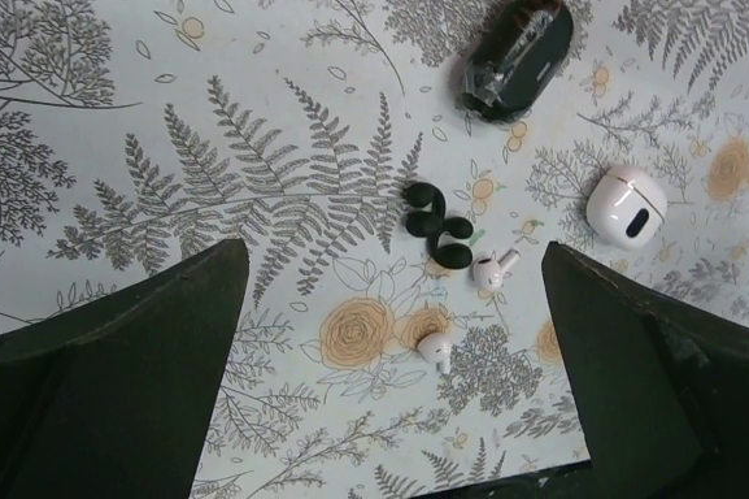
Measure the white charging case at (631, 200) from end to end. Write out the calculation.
True size: about 4.4 cm
Opposite edges: (605, 238), (649, 177)
Size in pixels = sqrt((649 - 605)^2 + (238 - 177)^2) = 75 px
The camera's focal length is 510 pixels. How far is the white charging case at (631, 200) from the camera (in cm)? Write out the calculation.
Distance from the camera = focal length * true size / size in pixels = 510 * 4.4 / 75 = 29.9 cm
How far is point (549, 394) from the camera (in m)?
0.34
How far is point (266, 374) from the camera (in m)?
0.24
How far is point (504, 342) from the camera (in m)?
0.31
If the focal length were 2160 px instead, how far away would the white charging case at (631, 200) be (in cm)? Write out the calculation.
Distance from the camera = focal length * true size / size in pixels = 2160 * 4.4 / 75 = 126.7 cm
